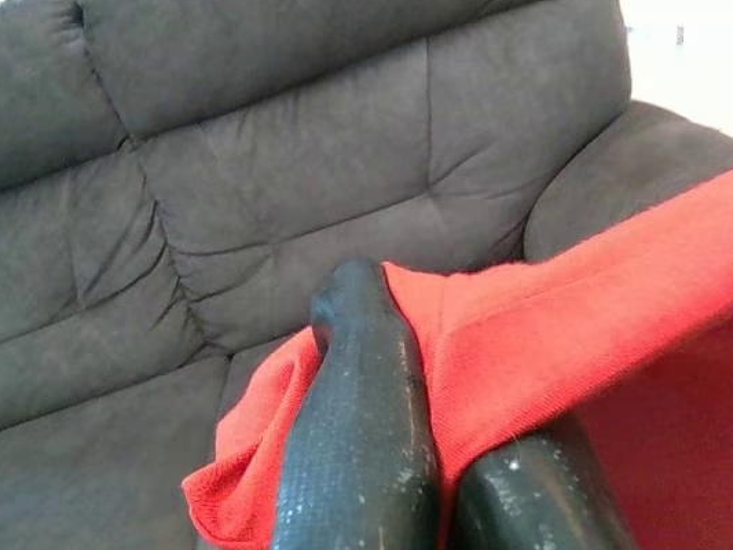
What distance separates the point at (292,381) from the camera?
About 9.1 cm.
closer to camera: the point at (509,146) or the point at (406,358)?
The nearer one is the point at (406,358).
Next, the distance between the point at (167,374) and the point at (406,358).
Around 82.7 cm, point to point.
